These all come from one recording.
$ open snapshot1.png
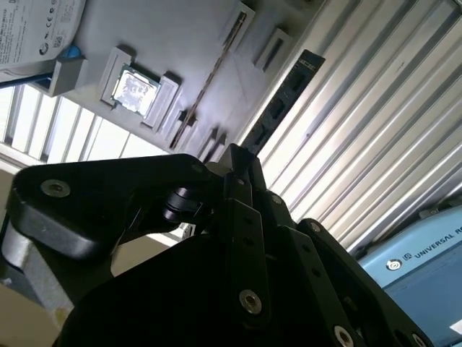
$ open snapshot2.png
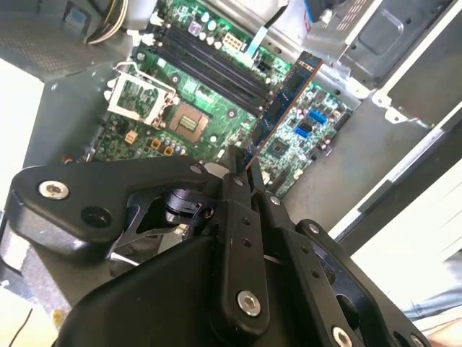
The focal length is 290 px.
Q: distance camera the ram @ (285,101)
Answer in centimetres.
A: 13.7
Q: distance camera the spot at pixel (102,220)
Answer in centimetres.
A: 7.1
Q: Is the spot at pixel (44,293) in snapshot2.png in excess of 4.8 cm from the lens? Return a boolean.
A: True
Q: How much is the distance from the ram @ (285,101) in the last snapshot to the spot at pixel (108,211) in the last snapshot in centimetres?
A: 9.7
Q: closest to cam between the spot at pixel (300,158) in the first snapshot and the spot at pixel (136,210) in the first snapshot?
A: spot at pixel (136,210) in the first snapshot
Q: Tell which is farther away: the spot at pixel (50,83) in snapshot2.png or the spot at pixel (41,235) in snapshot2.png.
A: spot at pixel (50,83) in snapshot2.png
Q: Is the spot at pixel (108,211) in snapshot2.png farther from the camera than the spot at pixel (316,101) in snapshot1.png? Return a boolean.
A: False
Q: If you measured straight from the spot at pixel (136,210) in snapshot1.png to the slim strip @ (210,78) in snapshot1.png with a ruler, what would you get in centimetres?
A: 20.0
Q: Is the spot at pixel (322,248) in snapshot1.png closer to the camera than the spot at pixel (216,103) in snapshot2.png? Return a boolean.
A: True
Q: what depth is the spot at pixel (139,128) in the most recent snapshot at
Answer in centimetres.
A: 35.4
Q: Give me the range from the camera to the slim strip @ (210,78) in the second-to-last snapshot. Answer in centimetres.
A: 26.5
